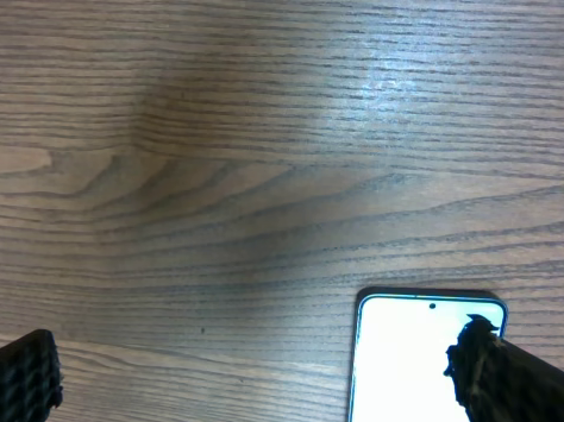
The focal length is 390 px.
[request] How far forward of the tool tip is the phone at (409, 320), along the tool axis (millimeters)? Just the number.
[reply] 94
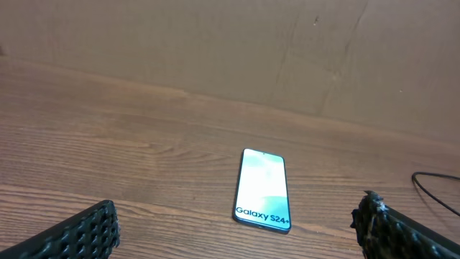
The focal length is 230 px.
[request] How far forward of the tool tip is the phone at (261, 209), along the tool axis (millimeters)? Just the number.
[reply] 155
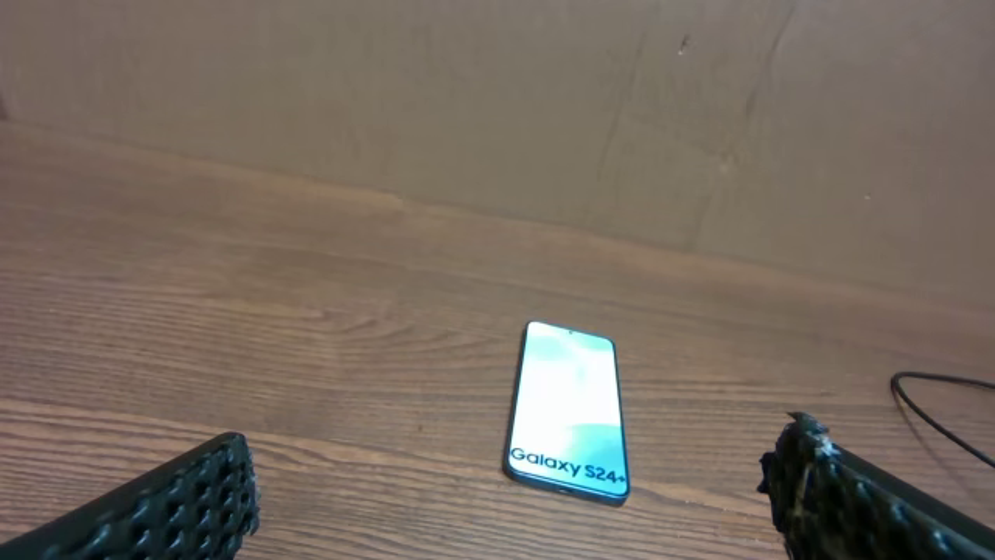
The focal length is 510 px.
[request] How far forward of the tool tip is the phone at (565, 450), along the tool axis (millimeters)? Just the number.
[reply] 157
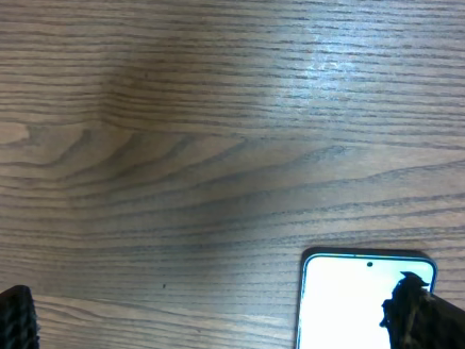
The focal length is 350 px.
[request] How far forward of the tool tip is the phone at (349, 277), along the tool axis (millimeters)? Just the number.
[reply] 94
